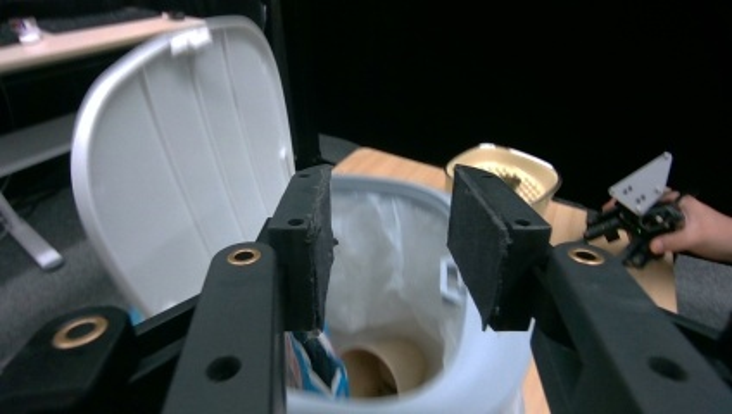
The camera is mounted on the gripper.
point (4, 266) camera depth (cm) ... 145
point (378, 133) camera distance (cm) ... 167
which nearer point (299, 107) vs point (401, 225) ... point (401, 225)
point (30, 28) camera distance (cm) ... 133
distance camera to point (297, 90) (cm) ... 164
